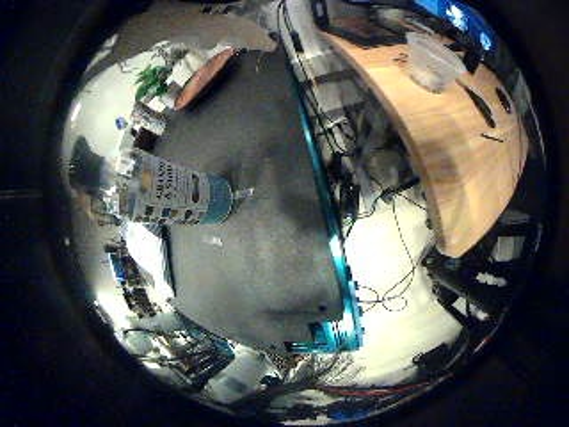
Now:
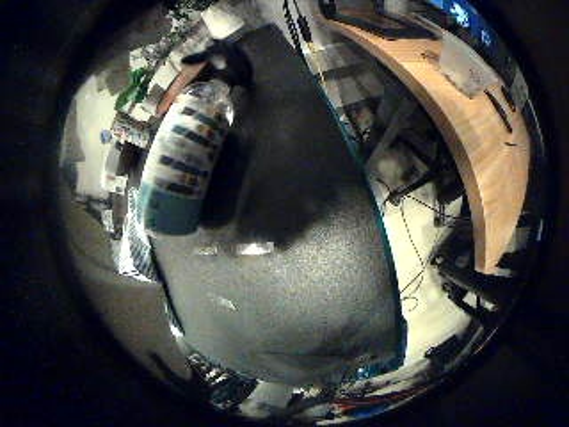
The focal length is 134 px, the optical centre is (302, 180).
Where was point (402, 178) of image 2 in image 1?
[396, 178]
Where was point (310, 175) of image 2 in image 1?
[278, 148]
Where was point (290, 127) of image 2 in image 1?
[271, 120]
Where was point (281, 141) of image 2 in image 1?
[265, 129]
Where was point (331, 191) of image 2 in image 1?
[288, 156]
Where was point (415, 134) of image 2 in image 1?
hidden
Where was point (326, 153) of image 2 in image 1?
[289, 135]
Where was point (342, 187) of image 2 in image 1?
[295, 154]
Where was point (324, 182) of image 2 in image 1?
[285, 152]
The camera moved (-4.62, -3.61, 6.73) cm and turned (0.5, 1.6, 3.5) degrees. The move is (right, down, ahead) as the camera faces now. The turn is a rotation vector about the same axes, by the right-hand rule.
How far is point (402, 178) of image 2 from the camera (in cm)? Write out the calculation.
Same point in image 1: (396, 178)
Lens distortion: too large to triangulate
Depth by eye ≈ 78.4 cm
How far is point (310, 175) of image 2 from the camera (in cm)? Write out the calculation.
Same point in image 1: (278, 148)
Lens distortion: small
Corrected for the turn = (278, 148) rotated by (-0.5, -1.6, -3.5) degrees = (272, 151)
Disparity in x = 272 − 310 = -38 px
Pixels from centre = 272 − 302 = -30 px
Depth = (focal length × move right − pixels from centre × move ahead) / disparity = (134 × (-4.62) − (-30) × 6.73) / (-38) = (-619.08 − (-201.9)) / (-38) = -417.18 / (-38) = 11.0 cm
